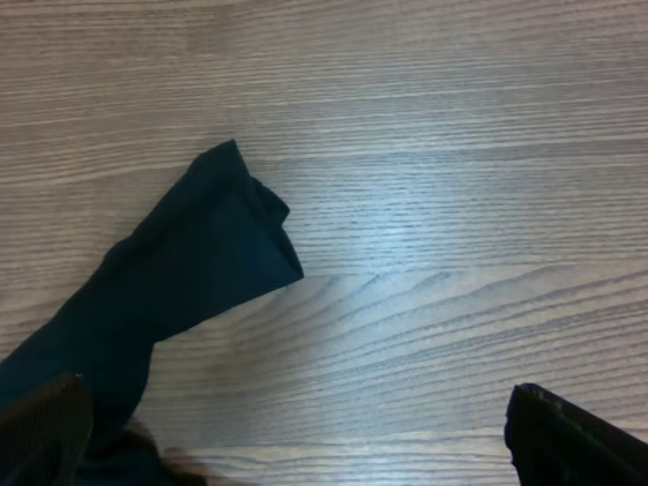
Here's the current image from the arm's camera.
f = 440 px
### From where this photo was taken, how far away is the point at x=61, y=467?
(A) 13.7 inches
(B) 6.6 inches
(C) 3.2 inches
(C) 3.2 inches

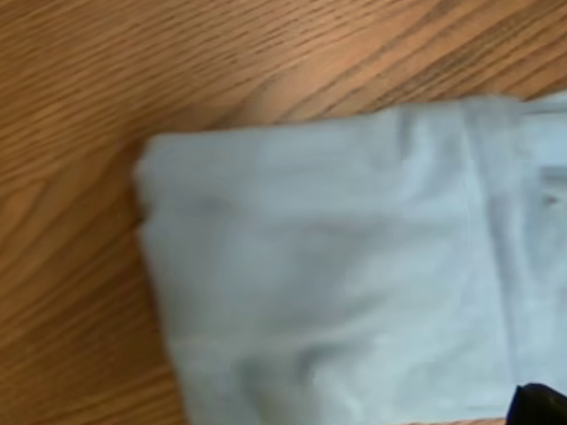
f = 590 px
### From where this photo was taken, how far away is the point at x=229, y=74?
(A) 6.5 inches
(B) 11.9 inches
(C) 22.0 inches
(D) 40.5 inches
(B) 11.9 inches

